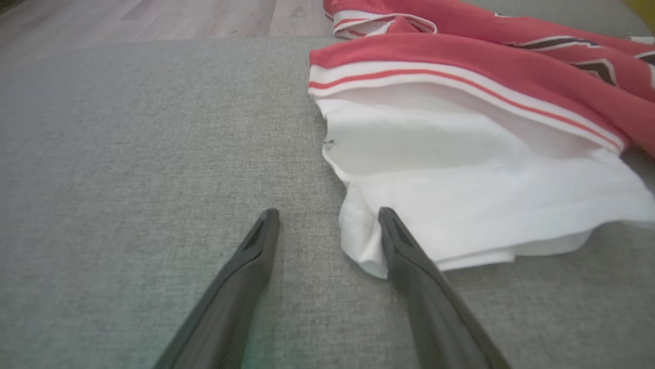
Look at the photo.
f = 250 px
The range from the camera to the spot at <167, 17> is 109.2 cm.
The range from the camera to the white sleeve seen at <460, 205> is 10.3 cm.
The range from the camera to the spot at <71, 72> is 18.5 cm.
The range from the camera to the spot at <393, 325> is 8.2 cm.
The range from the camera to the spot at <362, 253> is 9.0 cm.
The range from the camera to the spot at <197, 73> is 17.7 cm.
